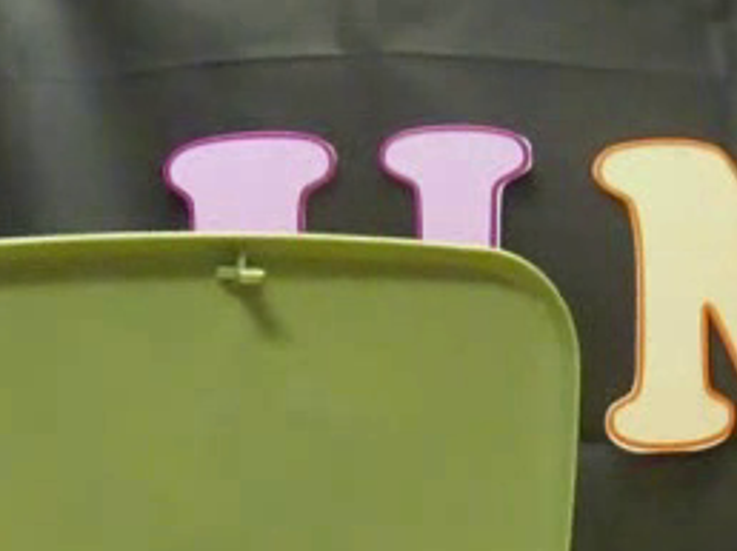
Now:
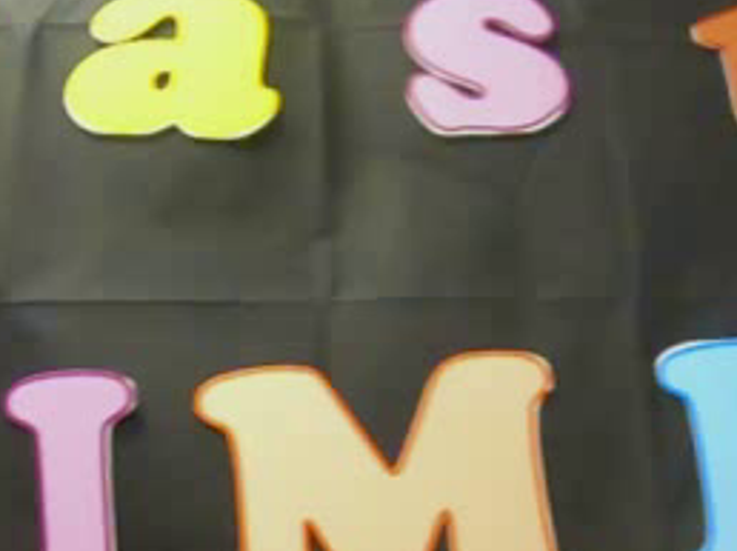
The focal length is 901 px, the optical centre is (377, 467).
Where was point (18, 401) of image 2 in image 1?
[396, 154]
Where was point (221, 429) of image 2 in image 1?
[621, 199]
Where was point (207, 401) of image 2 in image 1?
[606, 168]
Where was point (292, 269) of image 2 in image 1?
[689, 46]
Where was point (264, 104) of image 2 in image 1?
out of view
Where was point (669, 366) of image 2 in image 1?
out of view
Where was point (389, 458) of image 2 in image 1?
out of view
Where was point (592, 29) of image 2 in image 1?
out of view
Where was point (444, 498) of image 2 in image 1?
out of view
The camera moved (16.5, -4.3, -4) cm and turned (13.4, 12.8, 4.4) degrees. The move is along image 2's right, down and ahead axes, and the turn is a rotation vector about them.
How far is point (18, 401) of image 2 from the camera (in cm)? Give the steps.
Match in image 1: (396, 154)
Lens distortion: too large to triangulate
Depth: about 75.4 cm
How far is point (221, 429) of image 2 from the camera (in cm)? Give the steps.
Match in image 1: (621, 199)
Lens distortion: too large to triangulate
Depth: about 78.1 cm
